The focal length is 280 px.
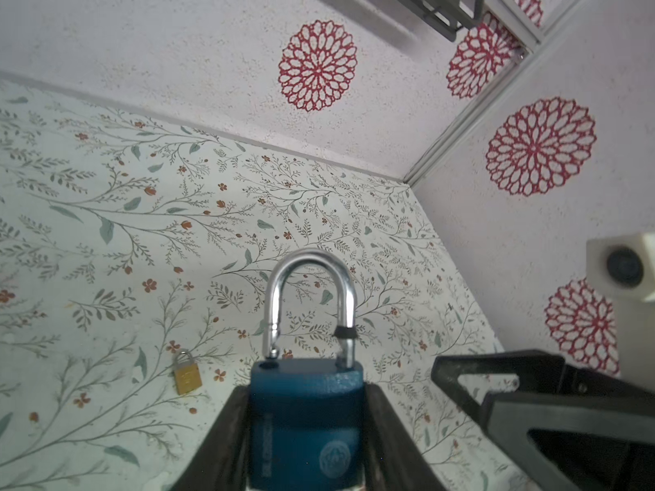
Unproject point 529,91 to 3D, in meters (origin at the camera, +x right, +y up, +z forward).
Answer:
(0.475, 0.343, 0.688)

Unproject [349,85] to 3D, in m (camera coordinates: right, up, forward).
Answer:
(0.047, 0.339, 0.624)

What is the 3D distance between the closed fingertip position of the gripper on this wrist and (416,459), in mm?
42

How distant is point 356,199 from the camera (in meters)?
0.690

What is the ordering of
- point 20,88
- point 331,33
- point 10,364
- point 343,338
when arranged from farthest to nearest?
point 331,33 → point 20,88 → point 10,364 → point 343,338

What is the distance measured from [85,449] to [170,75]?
538 mm

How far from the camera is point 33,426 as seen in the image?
0.718ft

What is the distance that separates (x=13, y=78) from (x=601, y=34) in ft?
3.477

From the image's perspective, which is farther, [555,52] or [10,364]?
[555,52]

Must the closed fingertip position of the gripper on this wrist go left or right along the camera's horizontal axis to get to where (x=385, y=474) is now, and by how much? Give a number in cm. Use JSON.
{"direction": "right", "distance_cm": 2.2}

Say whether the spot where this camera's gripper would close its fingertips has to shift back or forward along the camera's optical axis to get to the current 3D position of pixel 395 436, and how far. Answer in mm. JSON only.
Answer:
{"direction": "back", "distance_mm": 25}

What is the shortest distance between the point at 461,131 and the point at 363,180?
309mm

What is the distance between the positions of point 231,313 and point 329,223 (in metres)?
0.288

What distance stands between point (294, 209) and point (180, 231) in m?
0.224

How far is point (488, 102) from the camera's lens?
0.744 meters

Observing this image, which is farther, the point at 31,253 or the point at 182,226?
the point at 182,226

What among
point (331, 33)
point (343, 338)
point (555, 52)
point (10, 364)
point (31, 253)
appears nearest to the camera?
point (343, 338)

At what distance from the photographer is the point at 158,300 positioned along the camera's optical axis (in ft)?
1.069

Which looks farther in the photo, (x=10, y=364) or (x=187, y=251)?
(x=187, y=251)

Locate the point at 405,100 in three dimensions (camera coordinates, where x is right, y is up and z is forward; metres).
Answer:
(0.190, 0.341, 0.702)

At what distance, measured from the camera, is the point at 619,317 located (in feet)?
0.551

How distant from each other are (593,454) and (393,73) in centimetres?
66.7

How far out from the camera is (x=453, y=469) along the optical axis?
42.2 centimetres

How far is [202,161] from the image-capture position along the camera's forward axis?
0.491 meters

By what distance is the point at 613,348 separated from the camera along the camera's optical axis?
57.4cm

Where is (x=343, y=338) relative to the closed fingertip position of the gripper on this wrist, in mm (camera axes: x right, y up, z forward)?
(13, 20, 1)

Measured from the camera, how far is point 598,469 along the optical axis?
152mm
